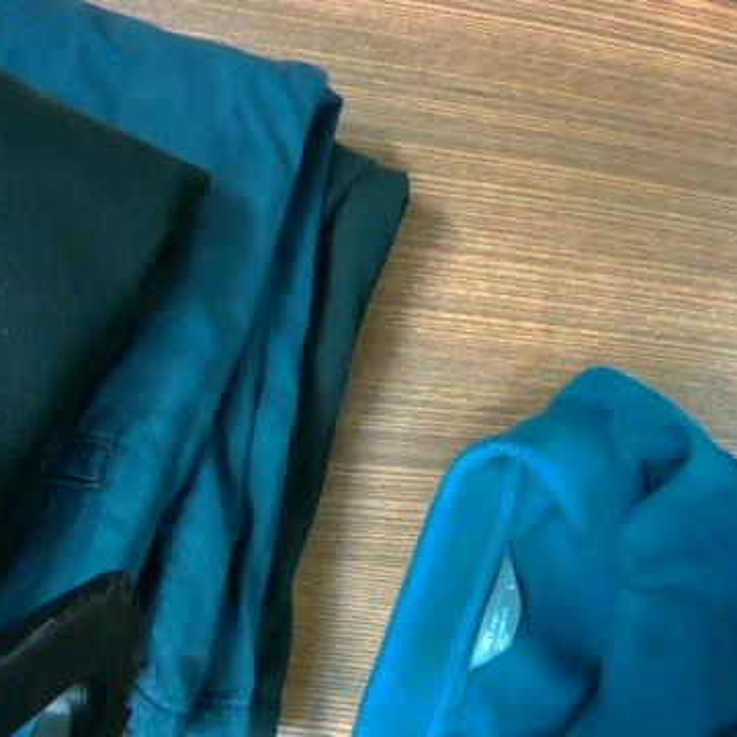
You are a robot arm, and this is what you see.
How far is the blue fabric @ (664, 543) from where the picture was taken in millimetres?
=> ~257 millimeters
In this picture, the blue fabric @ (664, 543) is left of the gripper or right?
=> Right
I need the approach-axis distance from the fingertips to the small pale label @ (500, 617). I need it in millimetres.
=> ~130 millimeters
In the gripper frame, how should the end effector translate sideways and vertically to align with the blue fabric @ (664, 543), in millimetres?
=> Right 77 millimeters, down 101 millimeters
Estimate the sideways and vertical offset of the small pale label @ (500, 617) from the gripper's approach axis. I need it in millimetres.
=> Right 14 millimeters, down 139 millimeters
